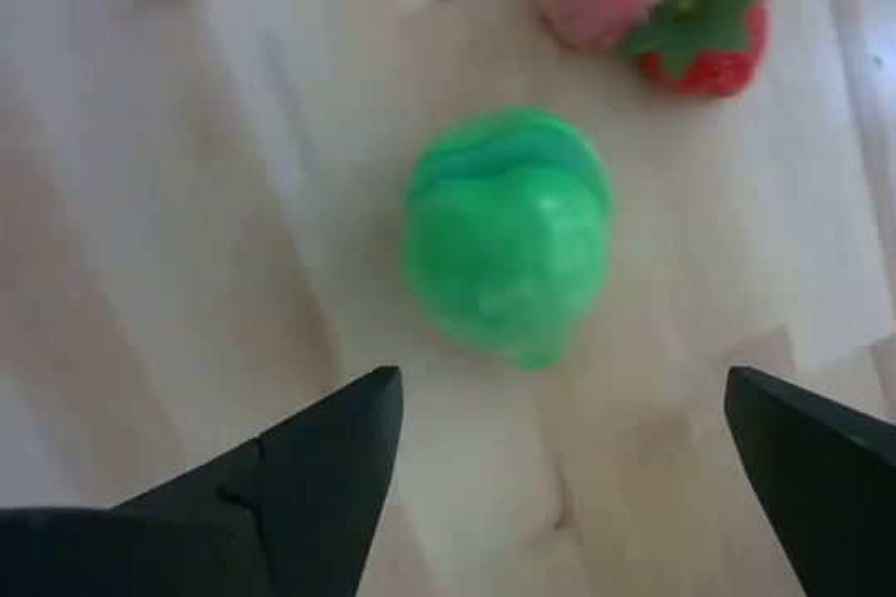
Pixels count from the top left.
What's the grasp width for the green pepper?
A: 3.1cm
B: 4.7cm
C: 7.2cm
D: 11.2cm
=> B
How much distance separates the camera from the green pepper?
A: 10.8cm
B: 6.7cm
=> A
